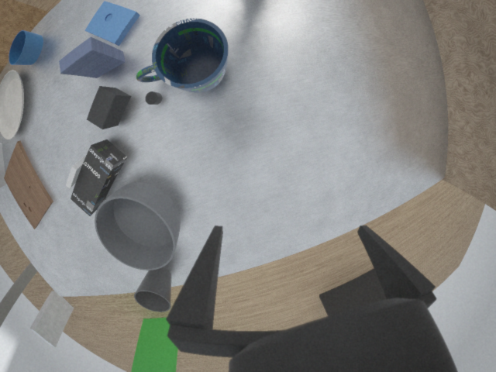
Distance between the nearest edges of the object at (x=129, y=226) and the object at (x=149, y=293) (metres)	0.045 metres
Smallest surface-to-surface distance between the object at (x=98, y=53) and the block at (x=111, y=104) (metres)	0.036 metres
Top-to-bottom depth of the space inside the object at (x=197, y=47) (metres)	0.092 metres
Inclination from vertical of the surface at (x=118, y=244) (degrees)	2 deg
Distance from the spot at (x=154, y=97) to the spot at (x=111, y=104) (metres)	0.067 metres
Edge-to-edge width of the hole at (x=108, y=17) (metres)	0.016 metres
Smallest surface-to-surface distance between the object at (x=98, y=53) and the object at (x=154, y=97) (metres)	0.083 metres
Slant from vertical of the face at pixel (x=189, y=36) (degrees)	1 deg
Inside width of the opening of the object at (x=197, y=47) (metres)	0.078 metres
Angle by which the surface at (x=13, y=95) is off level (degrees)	0 deg
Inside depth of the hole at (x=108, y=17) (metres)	0.004 metres
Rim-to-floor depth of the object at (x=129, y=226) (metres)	0.064 metres
